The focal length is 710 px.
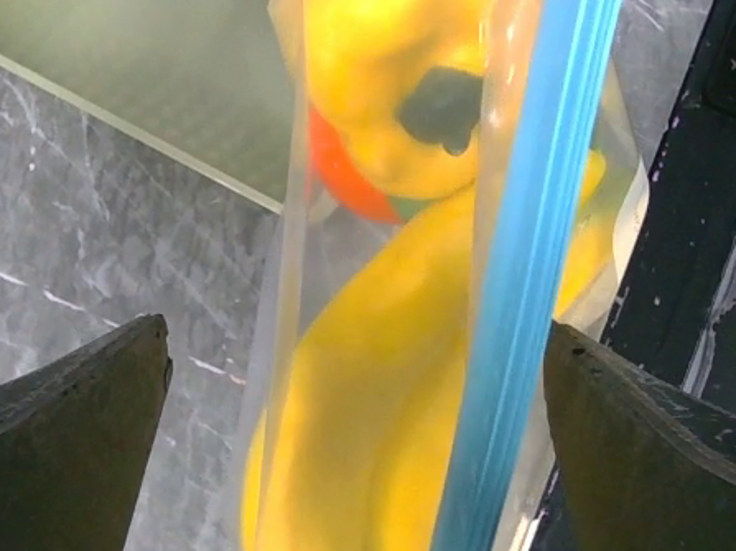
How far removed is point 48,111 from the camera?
0.453 m

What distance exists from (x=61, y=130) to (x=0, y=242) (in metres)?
0.080

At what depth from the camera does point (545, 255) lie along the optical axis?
105 mm

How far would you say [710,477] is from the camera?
74 mm

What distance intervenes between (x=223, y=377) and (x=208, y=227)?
9.2 centimetres

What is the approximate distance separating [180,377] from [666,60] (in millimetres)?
366

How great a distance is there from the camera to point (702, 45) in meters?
0.447

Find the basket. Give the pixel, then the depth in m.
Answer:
(130, 35), 0.457 m

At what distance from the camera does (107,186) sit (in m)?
0.447

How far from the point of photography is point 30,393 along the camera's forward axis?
10.2 cm

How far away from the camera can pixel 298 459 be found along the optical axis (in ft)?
0.607

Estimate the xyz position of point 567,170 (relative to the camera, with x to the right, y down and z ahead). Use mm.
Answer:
(28, -15, 99)

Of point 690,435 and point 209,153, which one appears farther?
point 209,153

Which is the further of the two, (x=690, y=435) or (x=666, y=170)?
(x=666, y=170)

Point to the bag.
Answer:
(282,296)

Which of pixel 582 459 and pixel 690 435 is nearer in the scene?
pixel 690 435

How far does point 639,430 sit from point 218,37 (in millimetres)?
424

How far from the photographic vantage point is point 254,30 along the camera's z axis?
45.6 cm

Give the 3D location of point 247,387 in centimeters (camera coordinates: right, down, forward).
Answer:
(-7.2, 6.7, 43.1)
